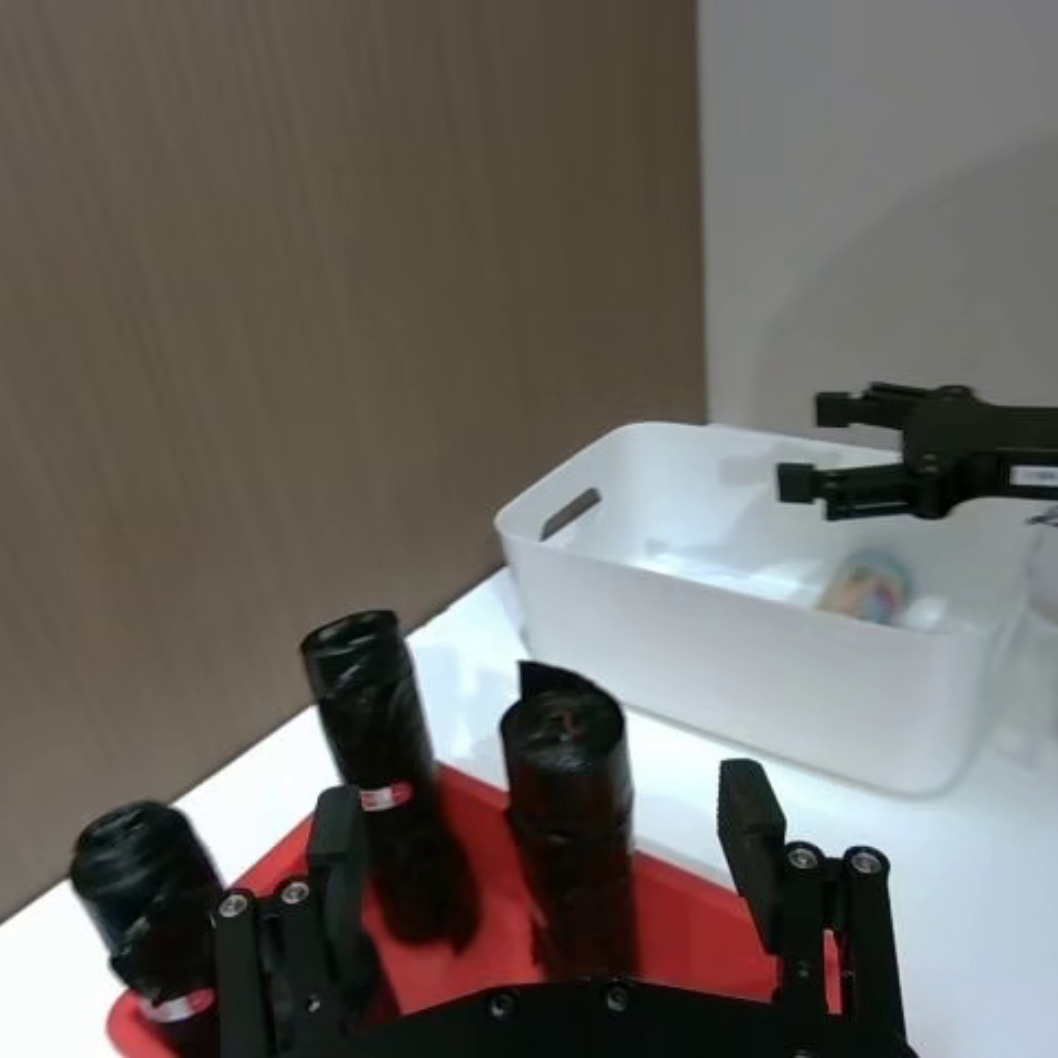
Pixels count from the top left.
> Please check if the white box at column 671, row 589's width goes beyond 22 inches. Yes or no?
No
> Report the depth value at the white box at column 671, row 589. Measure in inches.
18.8
